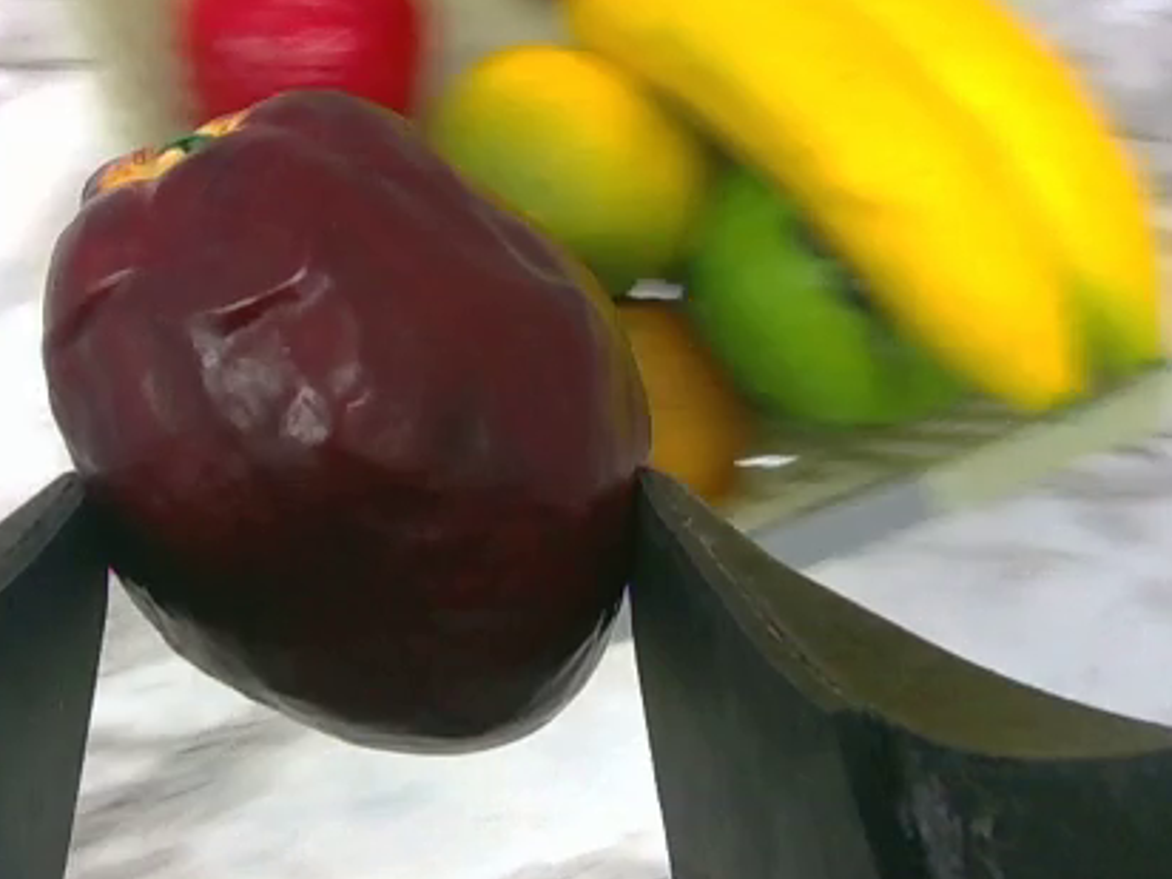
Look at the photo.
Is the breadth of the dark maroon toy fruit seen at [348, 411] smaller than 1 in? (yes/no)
No.
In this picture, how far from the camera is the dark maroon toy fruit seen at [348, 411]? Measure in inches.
Around 4.4 in.
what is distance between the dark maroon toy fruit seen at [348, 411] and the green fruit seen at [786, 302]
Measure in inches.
Around 6.9 in.
